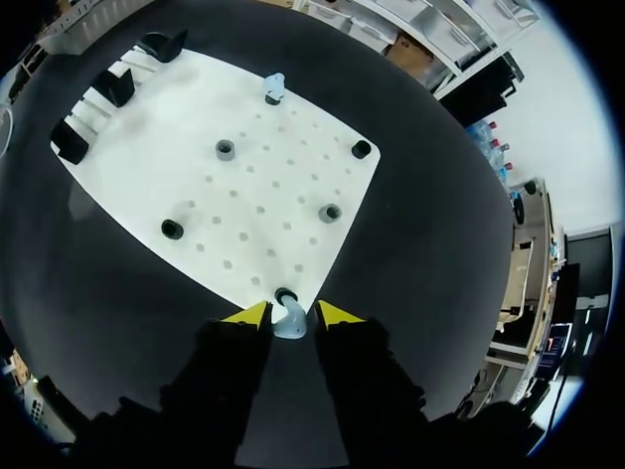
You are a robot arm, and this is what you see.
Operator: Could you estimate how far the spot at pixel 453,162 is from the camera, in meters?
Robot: 0.215 m
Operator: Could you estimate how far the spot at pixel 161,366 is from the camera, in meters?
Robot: 0.099 m
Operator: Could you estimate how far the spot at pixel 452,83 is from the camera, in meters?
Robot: 0.838 m
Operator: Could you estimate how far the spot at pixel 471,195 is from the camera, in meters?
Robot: 0.223 m
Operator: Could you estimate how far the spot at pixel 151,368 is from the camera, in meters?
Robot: 0.096 m
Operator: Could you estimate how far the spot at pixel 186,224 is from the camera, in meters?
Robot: 0.112 m
